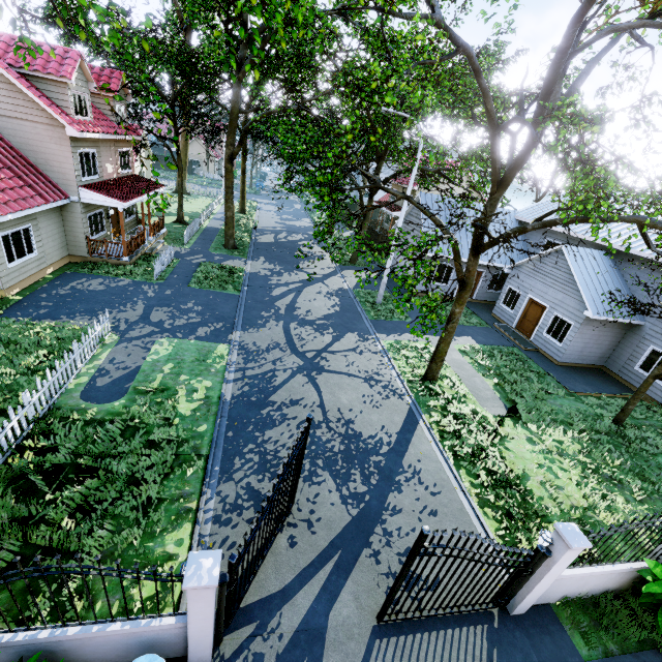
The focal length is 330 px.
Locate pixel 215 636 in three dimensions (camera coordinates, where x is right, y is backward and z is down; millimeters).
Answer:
(-1927, -5531, 5108)

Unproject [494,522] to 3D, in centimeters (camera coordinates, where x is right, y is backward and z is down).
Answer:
(436, -880, 510)

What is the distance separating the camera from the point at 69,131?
586 inches

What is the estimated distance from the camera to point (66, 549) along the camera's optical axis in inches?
253

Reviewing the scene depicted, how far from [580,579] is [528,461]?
13.4ft

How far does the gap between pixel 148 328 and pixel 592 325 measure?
2071 centimetres

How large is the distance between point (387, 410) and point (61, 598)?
9.38m

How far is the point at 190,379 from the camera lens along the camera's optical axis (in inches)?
452

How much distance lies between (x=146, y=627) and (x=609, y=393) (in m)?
19.5

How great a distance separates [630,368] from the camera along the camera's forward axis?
1677 centimetres

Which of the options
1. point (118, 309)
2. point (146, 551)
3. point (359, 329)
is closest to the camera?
point (146, 551)

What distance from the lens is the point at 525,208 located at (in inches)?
979

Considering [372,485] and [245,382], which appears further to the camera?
[245,382]

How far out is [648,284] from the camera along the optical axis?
53.6ft

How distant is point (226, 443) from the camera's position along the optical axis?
9438mm

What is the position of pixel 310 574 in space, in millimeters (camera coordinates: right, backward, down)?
(-419, -6871, 5057)

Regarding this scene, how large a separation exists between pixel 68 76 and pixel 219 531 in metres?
19.3

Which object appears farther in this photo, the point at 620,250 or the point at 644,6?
the point at 620,250

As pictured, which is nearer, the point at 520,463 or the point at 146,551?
the point at 146,551

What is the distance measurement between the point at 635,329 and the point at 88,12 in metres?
23.0

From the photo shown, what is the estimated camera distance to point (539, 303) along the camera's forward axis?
19.0 metres

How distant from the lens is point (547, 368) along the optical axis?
55.5ft

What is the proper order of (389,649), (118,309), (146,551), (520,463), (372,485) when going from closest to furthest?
(389,649), (146,551), (372,485), (520,463), (118,309)
